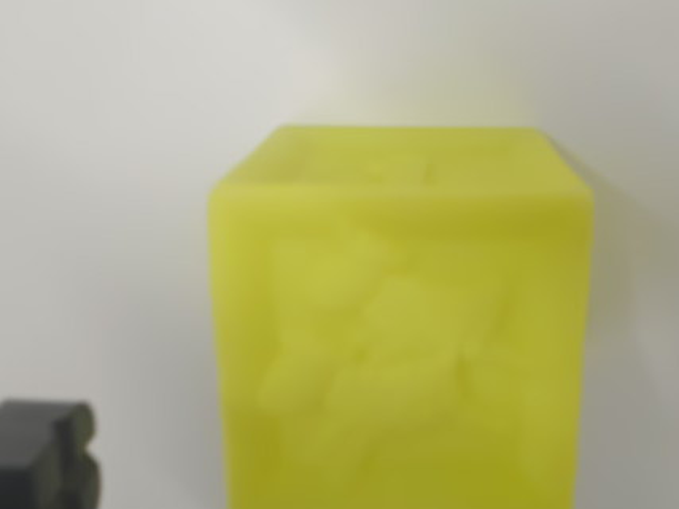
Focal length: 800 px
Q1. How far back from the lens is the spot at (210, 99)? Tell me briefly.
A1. 16.3 centimetres from the camera.

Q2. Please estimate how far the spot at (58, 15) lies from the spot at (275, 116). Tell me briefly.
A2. I'd say 4.5 centimetres.

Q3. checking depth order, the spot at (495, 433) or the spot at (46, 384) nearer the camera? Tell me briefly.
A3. The spot at (495, 433) is the nearer one.

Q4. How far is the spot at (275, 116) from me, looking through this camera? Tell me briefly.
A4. I'd say 16.3 centimetres.

